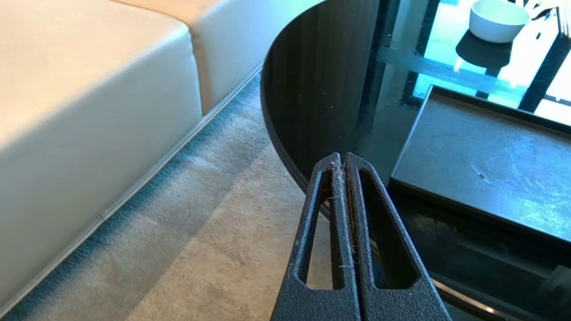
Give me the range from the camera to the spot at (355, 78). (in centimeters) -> 70.4
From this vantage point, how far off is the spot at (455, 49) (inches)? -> 31.4
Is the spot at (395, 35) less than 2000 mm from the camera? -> yep
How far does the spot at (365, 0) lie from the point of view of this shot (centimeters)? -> 94.1
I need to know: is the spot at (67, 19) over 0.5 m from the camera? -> yep
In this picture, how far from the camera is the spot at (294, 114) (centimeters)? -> 62.4
